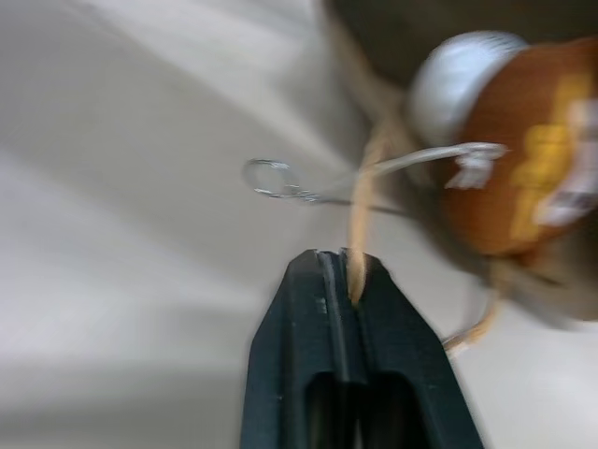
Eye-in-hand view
**Question:** How much distance separates the camera from pixel column 552, row 132 (centimetres)? Reply in plain English.
**Answer:** About 10.9 centimeters.

**Question:** From the viewpoint of this shot, is the brown plush toy at column 523, row 168 under 5 centimeters away? (yes/no)
**Answer:** no

**Question:** Which is at a greater distance from the camera, pixel column 207, row 251 or pixel column 290, row 161? Reply in plain English.
**Answer:** pixel column 290, row 161

**Question:** Tell me which of pixel column 296, row 302 and pixel column 168, row 288 sits nearer to the lens. Reply in plain English.
**Answer:** Pixel column 296, row 302, I think.

**Question:** quick q: pixel column 308, row 261 under 4 centimeters from the cam? (yes/no)
**Answer:** no

**Question:** 30 centimeters — is pixel column 254, row 154 closer than that to the camera? (yes/no)
**Answer:** yes

**Question:** If you measured straight from pixel column 290, row 161 to the brown plush toy at column 523, row 168 with a ruler, what would you get (centimetres)? Reply in plain English.
**Answer:** My estimate is 8.0 centimeters.

